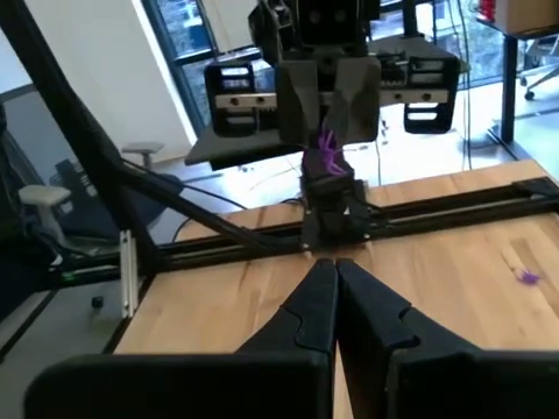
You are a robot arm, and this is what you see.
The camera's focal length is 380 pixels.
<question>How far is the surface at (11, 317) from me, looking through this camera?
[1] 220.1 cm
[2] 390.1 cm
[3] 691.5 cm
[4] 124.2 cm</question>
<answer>[1] 220.1 cm</answer>
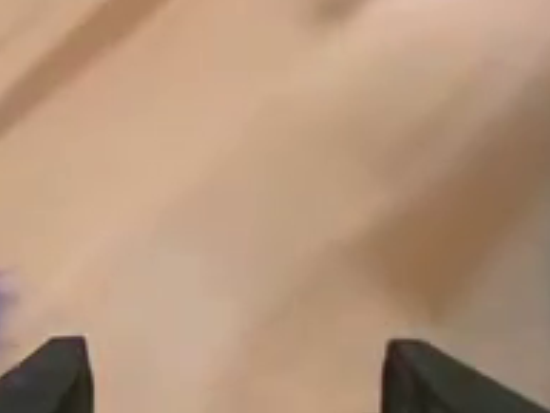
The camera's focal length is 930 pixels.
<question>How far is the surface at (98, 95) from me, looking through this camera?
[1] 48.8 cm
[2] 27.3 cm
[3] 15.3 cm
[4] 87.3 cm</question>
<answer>[2] 27.3 cm</answer>
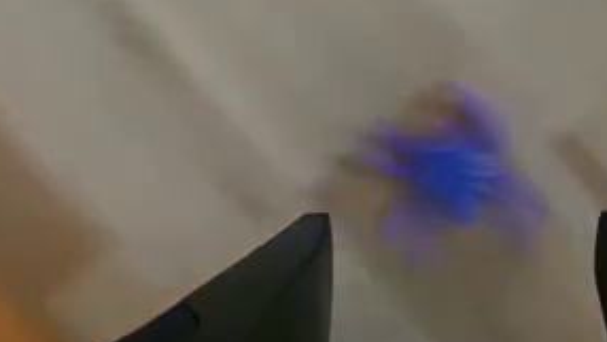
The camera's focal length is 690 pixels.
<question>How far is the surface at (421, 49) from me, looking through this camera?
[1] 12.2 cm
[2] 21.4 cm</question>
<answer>[1] 12.2 cm</answer>
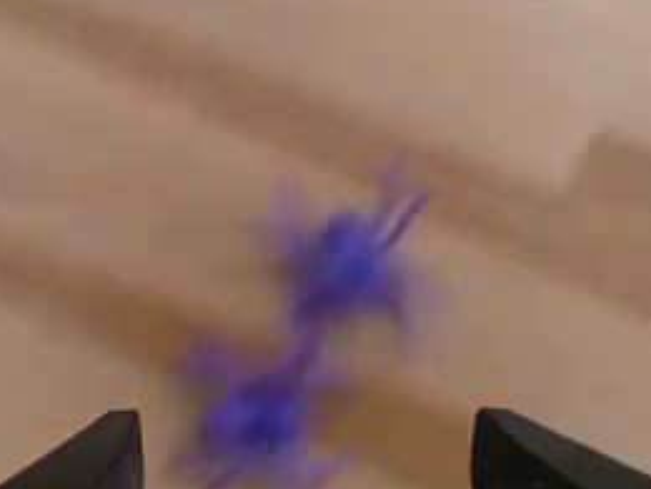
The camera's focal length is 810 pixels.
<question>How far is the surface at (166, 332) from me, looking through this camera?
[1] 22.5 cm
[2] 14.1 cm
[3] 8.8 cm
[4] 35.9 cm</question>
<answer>[2] 14.1 cm</answer>
